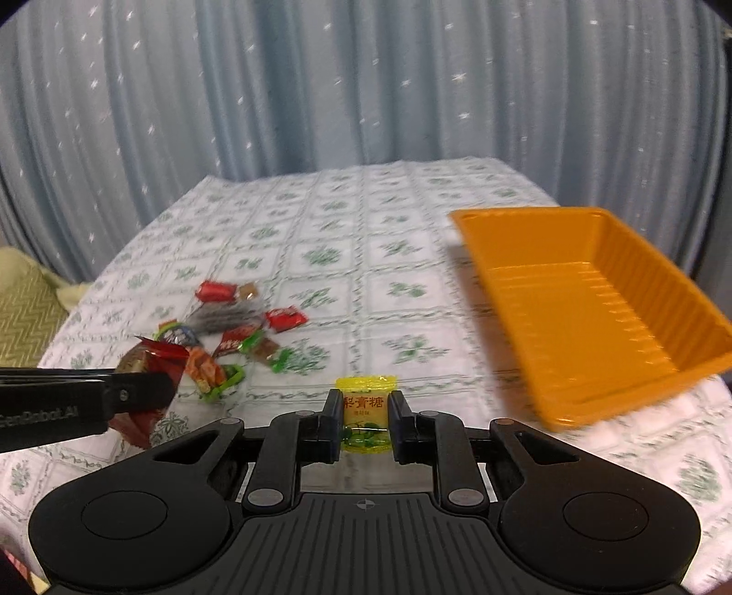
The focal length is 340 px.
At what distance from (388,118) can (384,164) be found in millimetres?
120

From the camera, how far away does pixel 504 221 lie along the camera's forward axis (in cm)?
34.8

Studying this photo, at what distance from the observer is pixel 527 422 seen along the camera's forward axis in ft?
0.711

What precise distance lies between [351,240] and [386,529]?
1.407ft

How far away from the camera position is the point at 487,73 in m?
0.626

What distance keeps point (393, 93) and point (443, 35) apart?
7.93 inches

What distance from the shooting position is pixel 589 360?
25.1 cm

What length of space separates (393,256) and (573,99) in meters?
0.787

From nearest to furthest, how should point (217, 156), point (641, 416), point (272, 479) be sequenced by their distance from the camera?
point (272, 479), point (641, 416), point (217, 156)

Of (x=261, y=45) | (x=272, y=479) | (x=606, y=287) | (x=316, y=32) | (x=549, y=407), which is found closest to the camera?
(x=272, y=479)

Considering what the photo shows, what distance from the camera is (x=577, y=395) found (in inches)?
8.90

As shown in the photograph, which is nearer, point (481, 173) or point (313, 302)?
point (313, 302)

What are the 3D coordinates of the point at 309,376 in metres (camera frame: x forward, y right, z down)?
(0.279, -0.045, 0.049)

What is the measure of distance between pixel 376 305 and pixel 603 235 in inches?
11.47

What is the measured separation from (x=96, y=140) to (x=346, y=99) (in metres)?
0.742

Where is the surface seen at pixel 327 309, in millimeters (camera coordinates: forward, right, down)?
(348, -36, -8)

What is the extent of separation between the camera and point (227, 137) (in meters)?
0.767

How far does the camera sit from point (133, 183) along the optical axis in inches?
31.45

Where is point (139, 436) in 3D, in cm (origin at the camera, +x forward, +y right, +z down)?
(14.0, -11.4, 6.0)

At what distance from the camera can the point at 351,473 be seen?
8.16 inches

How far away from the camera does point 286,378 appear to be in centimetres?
28.0

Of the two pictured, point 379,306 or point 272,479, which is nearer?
point 272,479

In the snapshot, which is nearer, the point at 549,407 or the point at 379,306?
the point at 549,407
